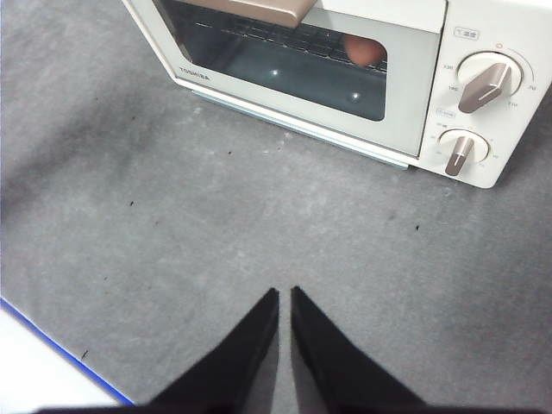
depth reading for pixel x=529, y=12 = 19 cm
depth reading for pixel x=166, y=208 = 43 cm
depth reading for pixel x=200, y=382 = 7 cm
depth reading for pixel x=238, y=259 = 38 cm
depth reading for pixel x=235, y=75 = 41 cm
